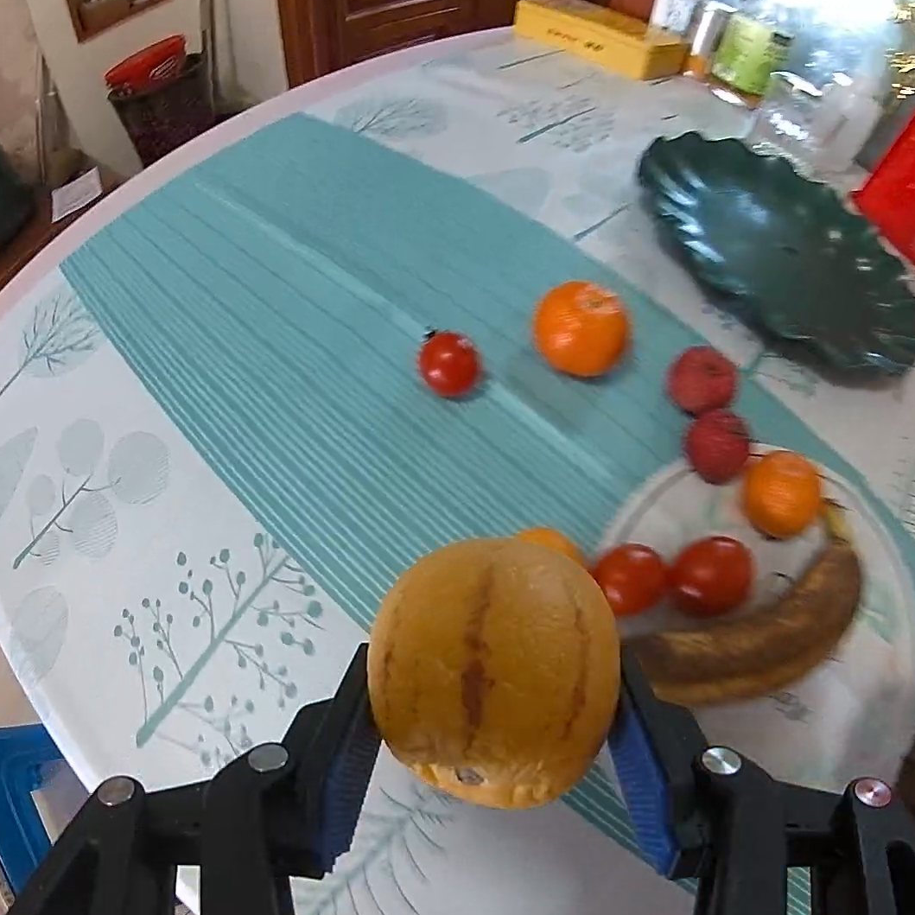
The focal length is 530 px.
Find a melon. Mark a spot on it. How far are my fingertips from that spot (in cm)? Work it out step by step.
Where the fingertips would meet: at (486, 663), depth ≈ 13.1 cm
Melon: at (494, 674), depth ≈ 8.2 cm
Ahead = object depth - fingertip depth = 8.2 - 13.1 = -4.9 cm
Right of the fingertips ≈ 0.1 cm
Down from the fingertips ≈ -1.1 cm
Straight-line distance = √(ahead² + right² + down²) = √((-4.9)² + 0.1² + (-1.1)²) = 5.0 cm
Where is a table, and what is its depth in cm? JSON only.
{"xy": [213, 302], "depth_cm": 24.5}
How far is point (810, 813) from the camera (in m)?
0.06
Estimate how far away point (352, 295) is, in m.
0.25
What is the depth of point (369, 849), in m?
0.17
